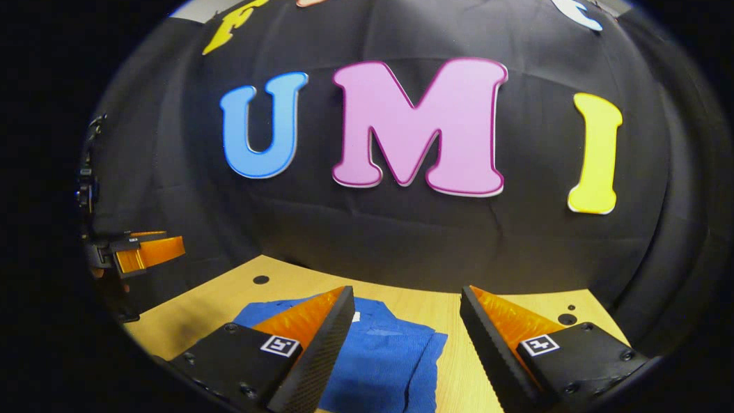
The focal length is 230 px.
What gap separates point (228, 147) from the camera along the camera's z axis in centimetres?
57.3

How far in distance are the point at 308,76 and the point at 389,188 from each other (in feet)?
1.225

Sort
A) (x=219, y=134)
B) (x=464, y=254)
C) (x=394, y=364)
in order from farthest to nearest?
(x=219, y=134) > (x=464, y=254) > (x=394, y=364)

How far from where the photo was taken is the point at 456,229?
44.3 centimetres

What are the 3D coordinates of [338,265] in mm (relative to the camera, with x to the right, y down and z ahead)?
(-84, 189, 618)

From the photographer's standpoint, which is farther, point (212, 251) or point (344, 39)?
point (212, 251)

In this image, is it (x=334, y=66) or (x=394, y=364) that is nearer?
(x=394, y=364)

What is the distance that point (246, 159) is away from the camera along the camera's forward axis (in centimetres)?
56.8

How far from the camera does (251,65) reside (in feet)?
1.610

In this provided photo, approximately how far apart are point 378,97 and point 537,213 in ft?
1.422

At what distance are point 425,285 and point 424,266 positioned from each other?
77 millimetres

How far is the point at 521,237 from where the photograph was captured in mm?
398

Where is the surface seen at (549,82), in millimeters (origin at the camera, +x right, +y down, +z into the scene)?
(369, -301, 279)

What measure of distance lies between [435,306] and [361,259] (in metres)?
0.235

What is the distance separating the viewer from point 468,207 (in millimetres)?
416

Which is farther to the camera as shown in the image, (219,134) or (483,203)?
(219,134)

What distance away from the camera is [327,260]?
627 mm

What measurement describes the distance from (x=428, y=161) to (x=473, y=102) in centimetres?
16.4

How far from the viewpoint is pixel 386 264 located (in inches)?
21.72

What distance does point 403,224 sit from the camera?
1.583 ft

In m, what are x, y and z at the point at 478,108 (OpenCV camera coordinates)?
(0.205, -0.213, 0.350)

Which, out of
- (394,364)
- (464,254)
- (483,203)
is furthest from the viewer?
(464,254)

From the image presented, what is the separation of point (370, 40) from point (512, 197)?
1.680 feet
